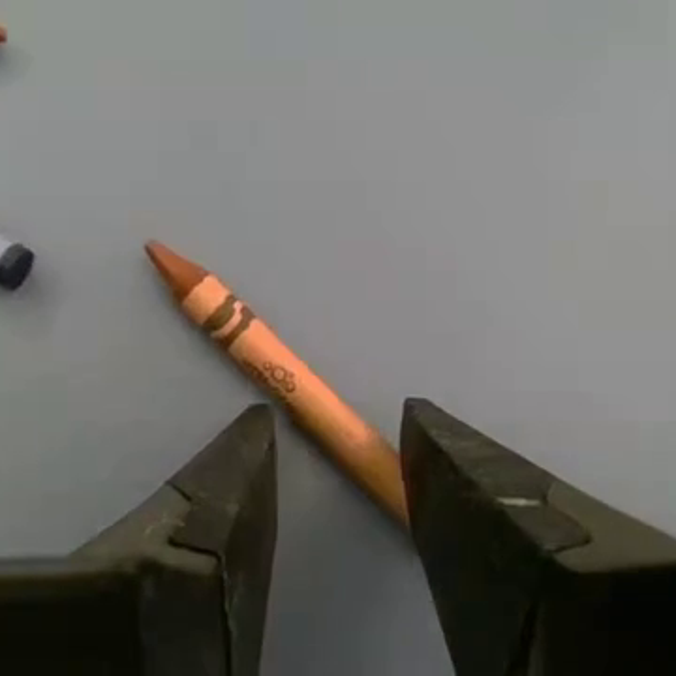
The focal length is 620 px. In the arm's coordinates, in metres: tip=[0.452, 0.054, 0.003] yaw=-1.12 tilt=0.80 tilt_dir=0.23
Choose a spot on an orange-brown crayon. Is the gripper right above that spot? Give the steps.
Orange-brown crayon: pixel (269, 367)
Going straight down, the gripper lands at: (336, 443)
Gap right in the image ≈ -0.013 m
Gap up in the image ≈ 0.013 m
Image right, in the arm's axes = (cos(yaw), sin(yaw)) = (cos(-1.12), sin(-1.12)) = (0.436, -0.900)
Image up, in the arm's axes = (-sin(yaw), cos(yaw)) = (0.900, 0.436)
Move = gap right * image right + gap up * image up = -0.013 * (0.436, -0.900) + 0.013 * (0.900, 0.436) = (0.006, 0.017) m
New position = tip + move = (0.452, 0.054) + (0.006, 0.017) = (0.458, 0.071) m
Length of the move = sqrt(0.006^2 + 0.017^2) = 0.018 m
Lined up (within 0.02 m)? 0.018 < 0.02, so yes
